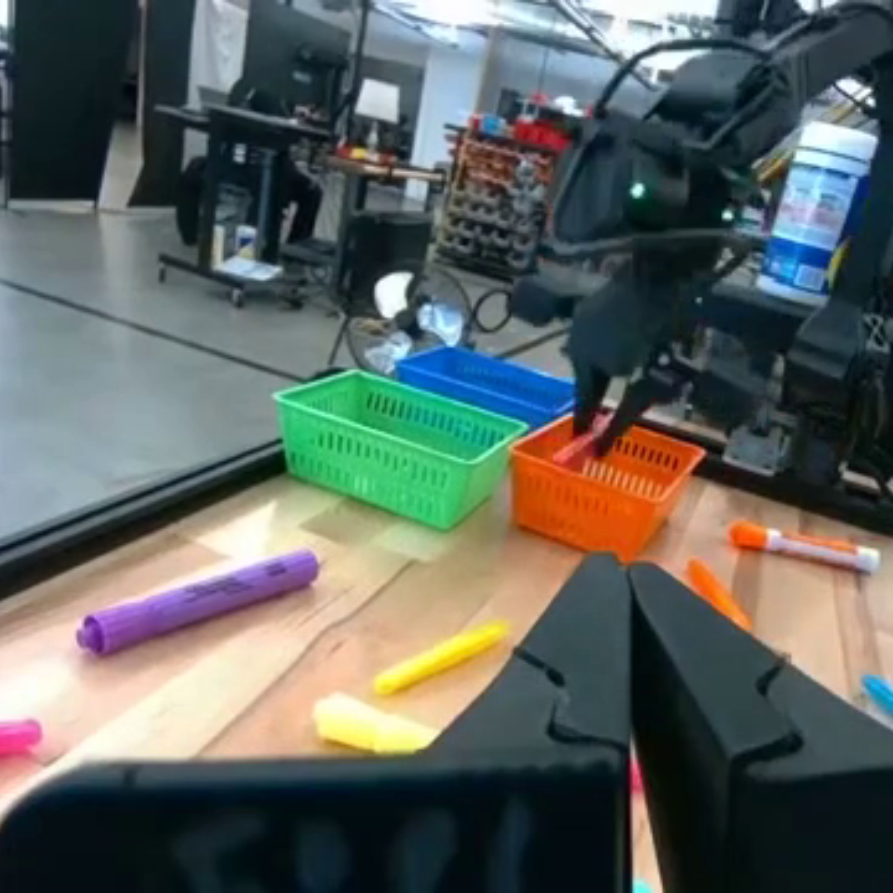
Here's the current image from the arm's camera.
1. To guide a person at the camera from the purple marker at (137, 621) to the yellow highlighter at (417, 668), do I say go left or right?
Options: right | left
right
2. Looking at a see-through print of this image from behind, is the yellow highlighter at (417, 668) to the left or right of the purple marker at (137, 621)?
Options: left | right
left
